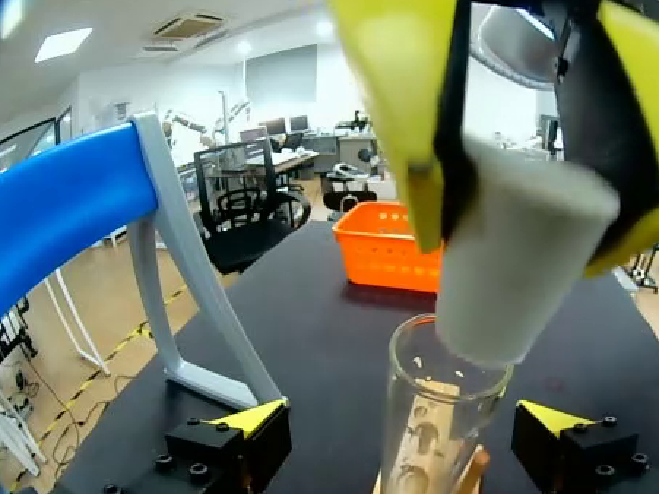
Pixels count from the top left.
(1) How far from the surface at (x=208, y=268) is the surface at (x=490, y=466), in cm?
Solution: 27.2 cm.
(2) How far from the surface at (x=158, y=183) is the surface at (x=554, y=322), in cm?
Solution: 46.4 cm.
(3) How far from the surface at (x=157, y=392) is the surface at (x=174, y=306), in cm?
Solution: 187.9 cm.
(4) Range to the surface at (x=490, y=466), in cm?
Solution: 17.8 cm.
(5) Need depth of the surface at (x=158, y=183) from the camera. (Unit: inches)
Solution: 7.4 in.
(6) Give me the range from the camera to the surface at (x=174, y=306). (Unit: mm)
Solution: 1941 mm.
